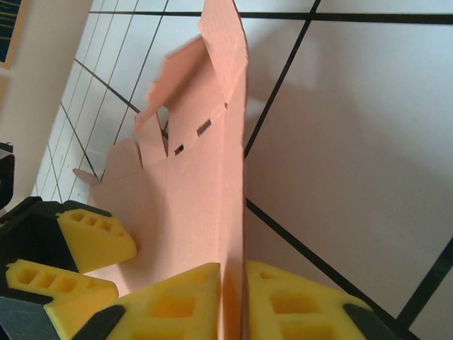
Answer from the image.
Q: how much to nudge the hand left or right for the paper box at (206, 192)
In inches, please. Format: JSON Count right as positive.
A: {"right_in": -0.6}
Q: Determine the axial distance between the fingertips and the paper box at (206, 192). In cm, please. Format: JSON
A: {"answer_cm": 8.1}
